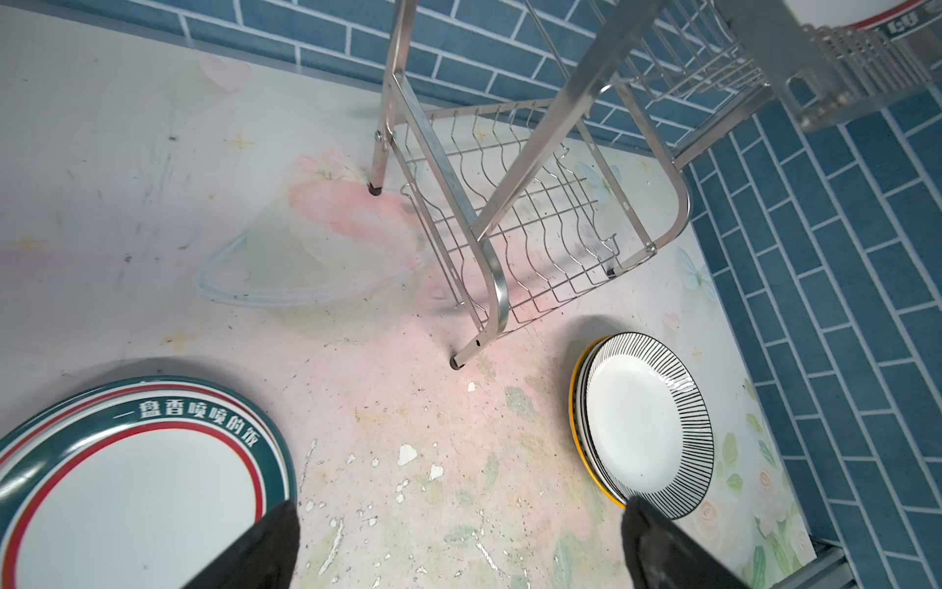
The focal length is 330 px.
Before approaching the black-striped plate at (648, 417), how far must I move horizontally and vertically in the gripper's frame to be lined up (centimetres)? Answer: In the tool frame, pointing the fingers straight at the black-striped plate at (648, 417) calls for a shift of 24.7 centimetres right and 22.0 centimetres down.
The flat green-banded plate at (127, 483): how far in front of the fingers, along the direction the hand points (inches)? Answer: 4.1 inches from the fingertips.
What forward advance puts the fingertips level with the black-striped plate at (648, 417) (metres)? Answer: Approx. 0.267 metres.
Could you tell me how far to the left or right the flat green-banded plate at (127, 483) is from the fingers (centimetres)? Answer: 24.8 centimetres left to line up with the flat green-banded plate at (127, 483).
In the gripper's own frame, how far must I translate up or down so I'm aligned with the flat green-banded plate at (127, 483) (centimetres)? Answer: The up/down offset of the flat green-banded plate at (127, 483) from the tool axis, in the tool frame, is 12.7 centimetres down.
